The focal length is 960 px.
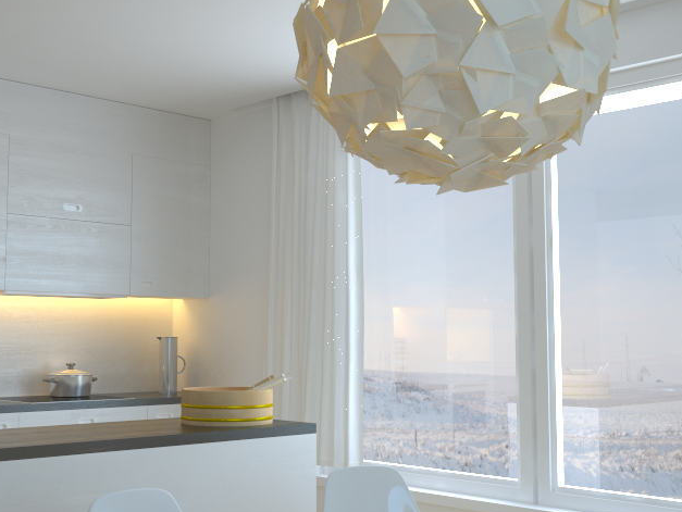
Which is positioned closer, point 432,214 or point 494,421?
point 494,421

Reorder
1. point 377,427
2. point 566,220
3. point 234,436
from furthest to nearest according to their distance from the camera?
point 377,427
point 566,220
point 234,436

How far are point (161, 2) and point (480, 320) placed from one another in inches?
83.6

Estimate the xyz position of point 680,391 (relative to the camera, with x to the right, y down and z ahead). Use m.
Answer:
(1.39, 0.56, 4.06)

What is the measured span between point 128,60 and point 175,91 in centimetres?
65

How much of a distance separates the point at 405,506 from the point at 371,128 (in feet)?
5.07

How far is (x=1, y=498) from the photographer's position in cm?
292

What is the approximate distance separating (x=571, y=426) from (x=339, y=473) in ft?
5.80

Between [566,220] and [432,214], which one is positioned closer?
[566,220]

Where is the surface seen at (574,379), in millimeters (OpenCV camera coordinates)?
(1044, 555, 4386)

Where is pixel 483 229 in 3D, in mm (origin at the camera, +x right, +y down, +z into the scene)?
(697, -128, 4780)

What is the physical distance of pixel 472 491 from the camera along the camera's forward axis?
4690 millimetres

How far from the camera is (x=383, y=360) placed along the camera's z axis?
17.0 feet

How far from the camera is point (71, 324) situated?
19.0 ft

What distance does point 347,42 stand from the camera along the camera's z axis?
177 cm

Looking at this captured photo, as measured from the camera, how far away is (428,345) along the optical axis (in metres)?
4.97

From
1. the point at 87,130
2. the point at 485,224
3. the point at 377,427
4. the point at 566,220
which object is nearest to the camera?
the point at 566,220

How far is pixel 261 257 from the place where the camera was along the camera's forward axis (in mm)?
5765

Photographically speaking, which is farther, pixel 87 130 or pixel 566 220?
pixel 87 130

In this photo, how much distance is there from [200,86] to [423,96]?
3.83 metres

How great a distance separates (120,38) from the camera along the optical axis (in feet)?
14.7

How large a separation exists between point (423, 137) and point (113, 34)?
3016 mm

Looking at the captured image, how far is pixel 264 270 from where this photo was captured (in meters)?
5.74
